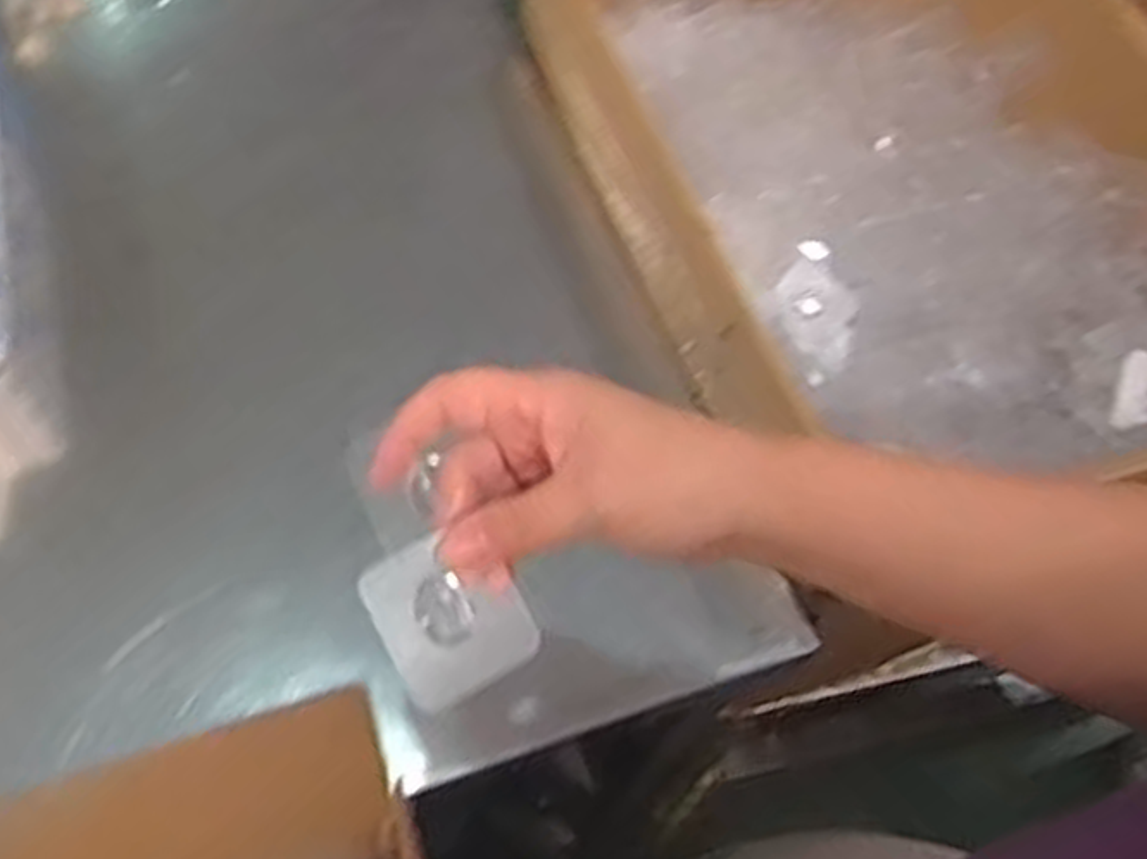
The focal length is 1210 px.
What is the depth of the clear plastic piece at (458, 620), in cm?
45.1
